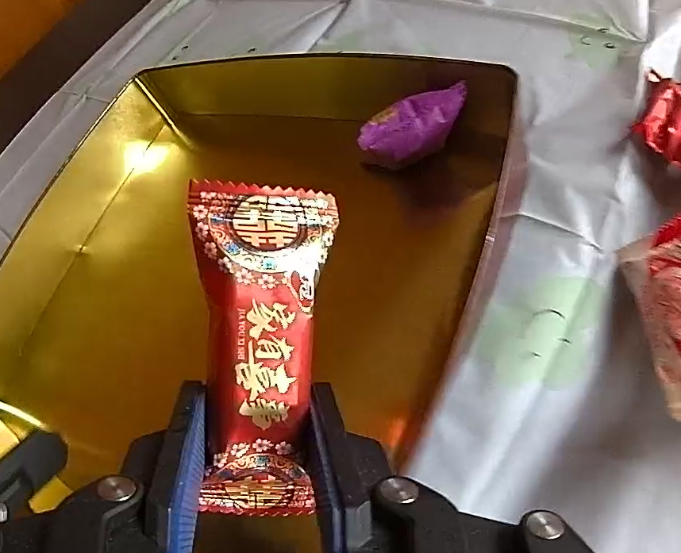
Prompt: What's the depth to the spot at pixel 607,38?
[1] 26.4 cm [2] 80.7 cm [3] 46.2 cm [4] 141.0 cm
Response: [1]

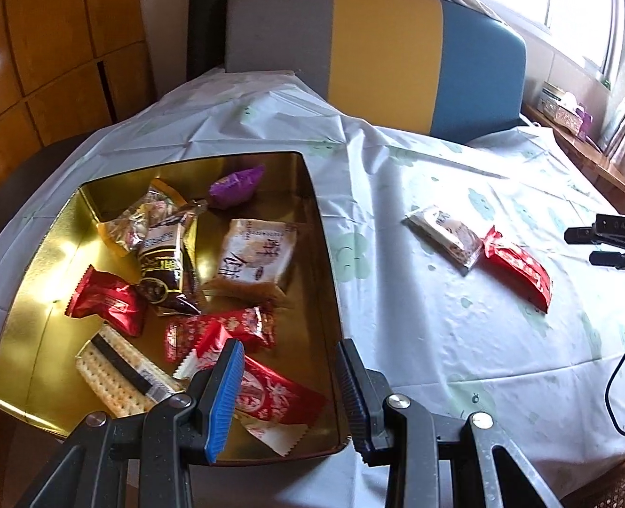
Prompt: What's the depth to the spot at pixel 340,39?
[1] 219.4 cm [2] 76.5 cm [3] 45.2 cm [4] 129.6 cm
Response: [2]

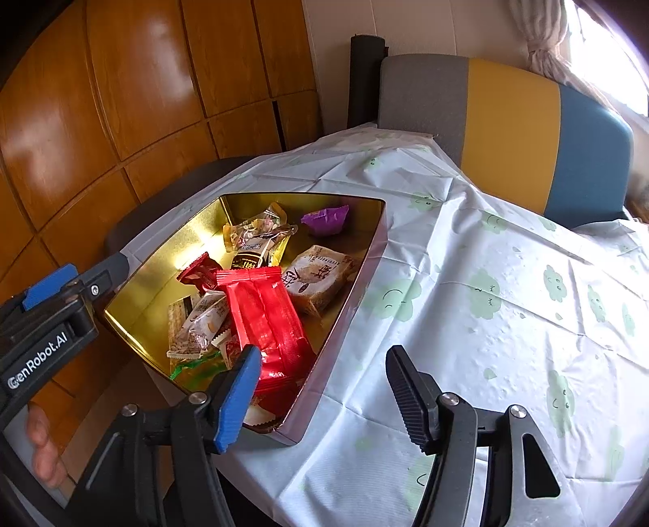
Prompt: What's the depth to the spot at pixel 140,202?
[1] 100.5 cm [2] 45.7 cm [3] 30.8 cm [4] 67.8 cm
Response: [4]

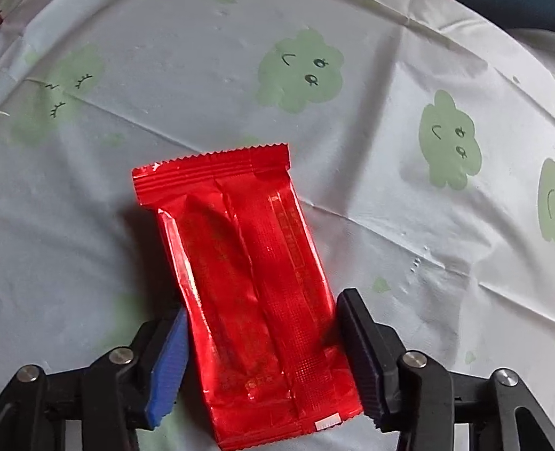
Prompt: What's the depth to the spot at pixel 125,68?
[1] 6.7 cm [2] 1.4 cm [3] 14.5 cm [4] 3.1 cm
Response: [3]

